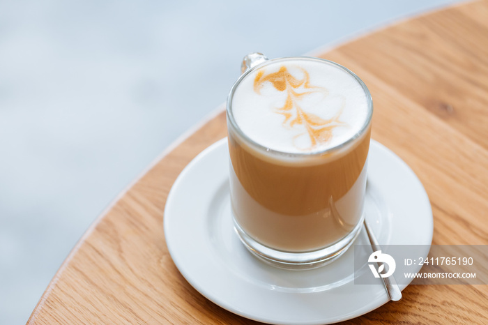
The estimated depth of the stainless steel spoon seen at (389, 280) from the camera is 44.5 centimeters.
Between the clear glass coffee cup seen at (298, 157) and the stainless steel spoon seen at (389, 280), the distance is 9.4 centimeters.
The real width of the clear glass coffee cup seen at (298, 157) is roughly 7.6 centimeters.
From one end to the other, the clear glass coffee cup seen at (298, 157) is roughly 11.8 centimeters.
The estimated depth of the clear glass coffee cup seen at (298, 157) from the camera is 41.0 centimeters.
